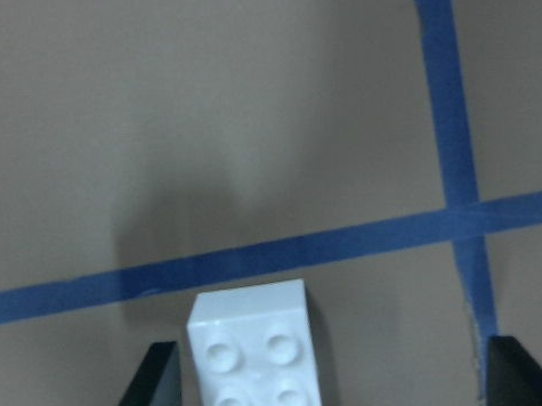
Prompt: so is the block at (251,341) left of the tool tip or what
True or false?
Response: true

